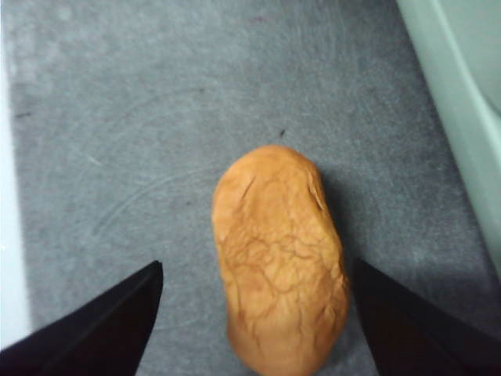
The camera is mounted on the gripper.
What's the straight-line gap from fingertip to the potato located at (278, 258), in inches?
roughly 0.3 in
